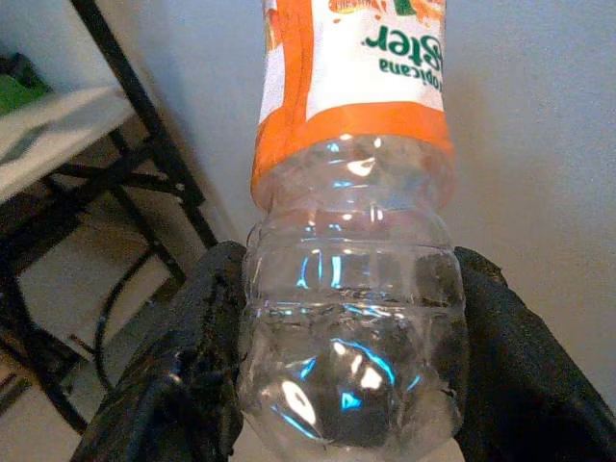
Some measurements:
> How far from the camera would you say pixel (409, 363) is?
Estimated at 6.6 centimeters.
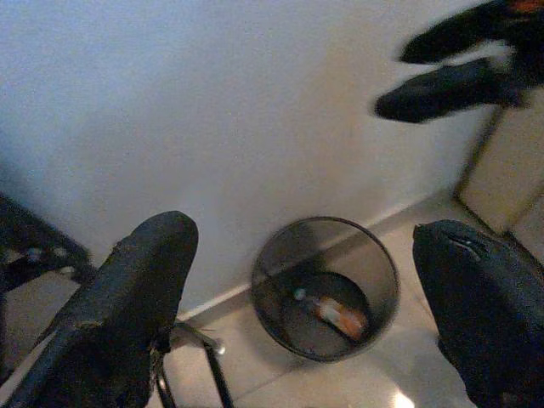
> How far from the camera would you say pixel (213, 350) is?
Estimated at 75.3 centimeters.
